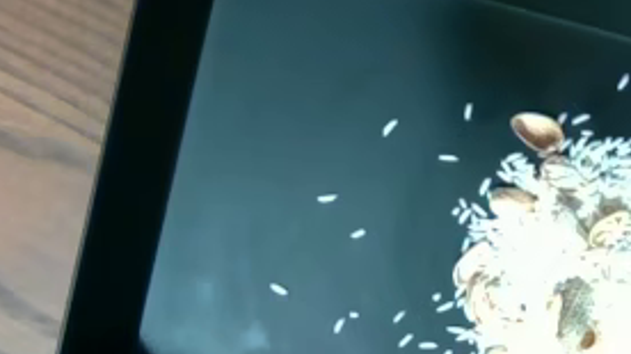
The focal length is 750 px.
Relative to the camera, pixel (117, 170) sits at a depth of 25cm.
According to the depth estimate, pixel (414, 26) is 26cm from the camera.
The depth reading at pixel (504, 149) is 26cm.
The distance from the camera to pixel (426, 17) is 26cm.
